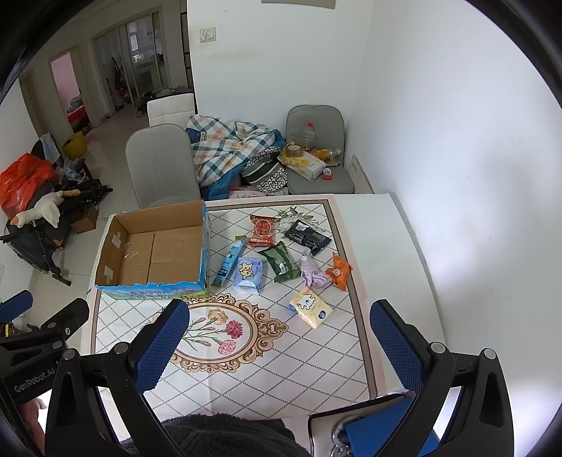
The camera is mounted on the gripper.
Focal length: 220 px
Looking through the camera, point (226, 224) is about 26.3 in away.
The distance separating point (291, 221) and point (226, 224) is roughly 8.0 in.
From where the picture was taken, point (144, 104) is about 106.3 in away.
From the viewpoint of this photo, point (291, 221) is 27.0 in away.
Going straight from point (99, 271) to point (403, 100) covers 47.7 in.
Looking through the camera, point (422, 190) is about 25.0 in away.
